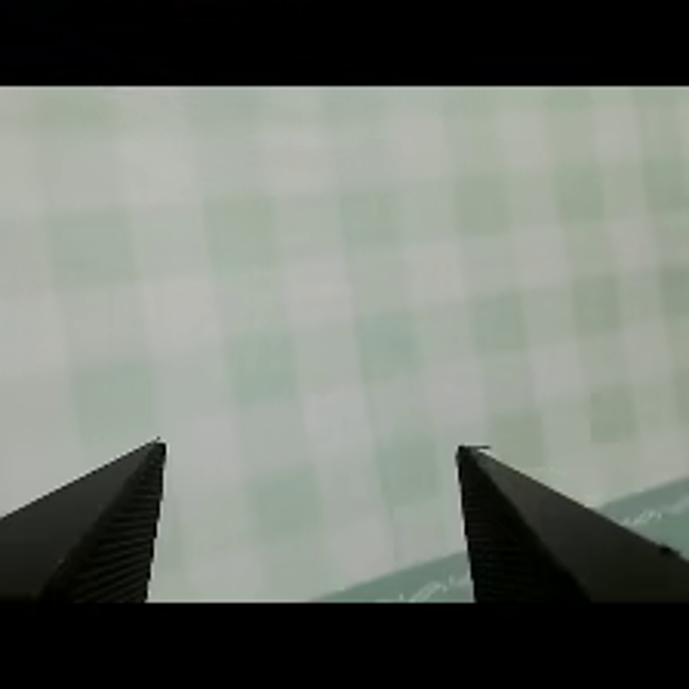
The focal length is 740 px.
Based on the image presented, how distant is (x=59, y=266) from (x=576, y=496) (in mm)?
347

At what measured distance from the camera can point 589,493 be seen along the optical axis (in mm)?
486

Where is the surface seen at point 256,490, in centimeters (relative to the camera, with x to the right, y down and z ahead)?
(-3.5, 7.3, 40.0)

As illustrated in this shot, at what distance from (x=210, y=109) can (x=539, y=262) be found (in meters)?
0.224

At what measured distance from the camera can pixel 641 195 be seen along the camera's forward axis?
50.1cm

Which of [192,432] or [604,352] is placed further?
[604,352]

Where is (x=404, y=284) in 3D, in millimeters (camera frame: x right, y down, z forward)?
(49, -42, 432)

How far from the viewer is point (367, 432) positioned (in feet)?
1.393

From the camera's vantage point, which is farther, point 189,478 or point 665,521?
point 665,521

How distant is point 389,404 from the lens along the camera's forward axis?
0.430m

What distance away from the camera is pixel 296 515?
0.409 meters

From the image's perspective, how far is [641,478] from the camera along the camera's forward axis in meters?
0.502

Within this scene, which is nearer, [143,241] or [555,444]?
[143,241]

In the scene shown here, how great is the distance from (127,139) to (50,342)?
0.109m

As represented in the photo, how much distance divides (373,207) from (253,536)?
0.197 meters

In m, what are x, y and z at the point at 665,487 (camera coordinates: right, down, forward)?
(0.238, 0.091, 0.510)

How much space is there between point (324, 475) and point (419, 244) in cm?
14.6

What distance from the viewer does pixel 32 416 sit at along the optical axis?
35.6 cm

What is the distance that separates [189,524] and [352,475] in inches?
3.76

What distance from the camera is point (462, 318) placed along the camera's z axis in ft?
1.470

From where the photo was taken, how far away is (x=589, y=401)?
1.592 feet
